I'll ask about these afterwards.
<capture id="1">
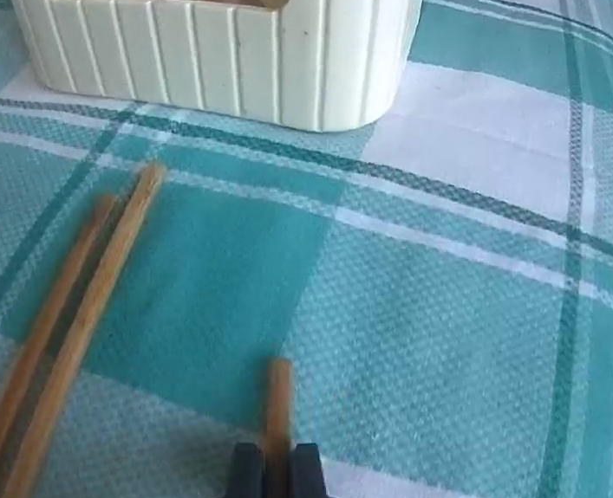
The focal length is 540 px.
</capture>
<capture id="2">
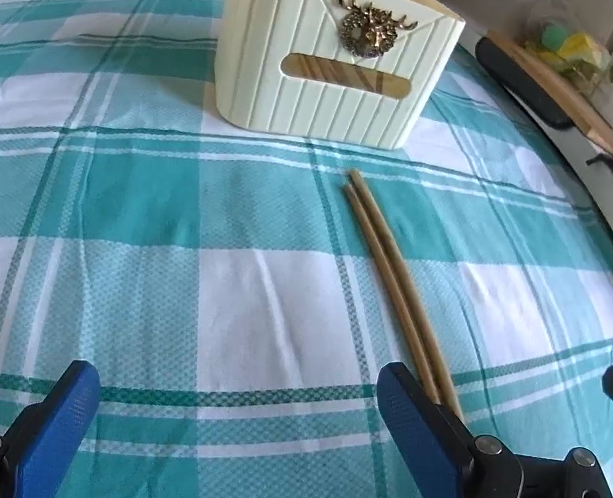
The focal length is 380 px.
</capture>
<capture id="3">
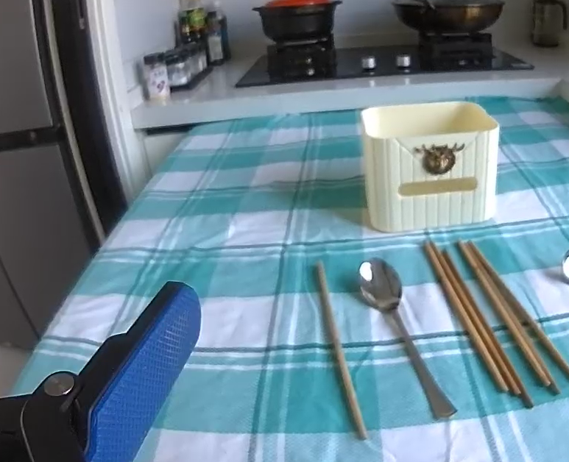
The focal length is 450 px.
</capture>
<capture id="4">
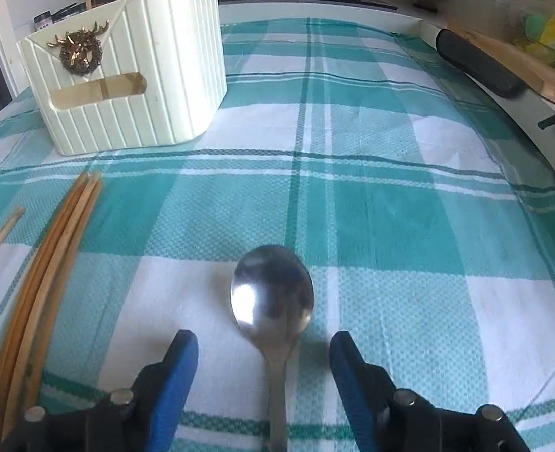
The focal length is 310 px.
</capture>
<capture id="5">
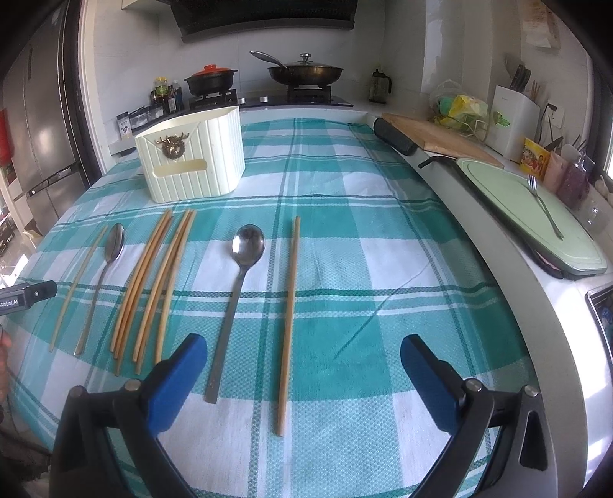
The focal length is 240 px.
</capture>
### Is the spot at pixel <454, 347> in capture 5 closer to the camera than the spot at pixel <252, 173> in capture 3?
yes

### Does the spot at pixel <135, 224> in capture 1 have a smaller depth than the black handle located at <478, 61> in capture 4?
yes

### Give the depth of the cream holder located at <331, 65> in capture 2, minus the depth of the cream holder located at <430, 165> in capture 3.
-26.5 centimeters

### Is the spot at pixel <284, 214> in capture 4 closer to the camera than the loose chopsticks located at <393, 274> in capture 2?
yes

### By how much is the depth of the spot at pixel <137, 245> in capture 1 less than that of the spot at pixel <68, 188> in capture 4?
4.5 centimeters

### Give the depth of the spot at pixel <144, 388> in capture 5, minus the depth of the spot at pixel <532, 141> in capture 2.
-39.4 centimeters

